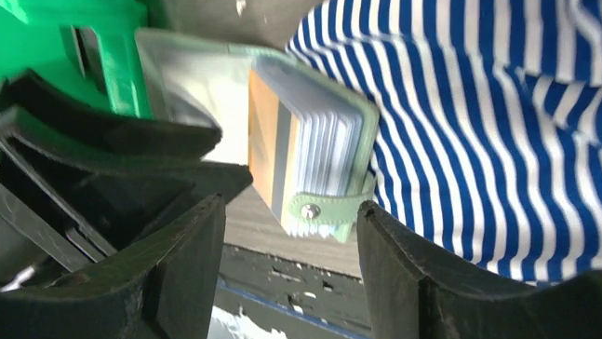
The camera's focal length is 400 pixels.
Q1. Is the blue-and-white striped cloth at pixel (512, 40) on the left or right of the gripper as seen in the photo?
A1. right

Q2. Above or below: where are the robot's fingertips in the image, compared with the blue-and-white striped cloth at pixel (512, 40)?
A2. below

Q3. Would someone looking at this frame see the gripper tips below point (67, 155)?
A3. yes

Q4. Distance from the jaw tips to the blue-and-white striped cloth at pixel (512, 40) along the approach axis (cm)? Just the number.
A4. 3.2

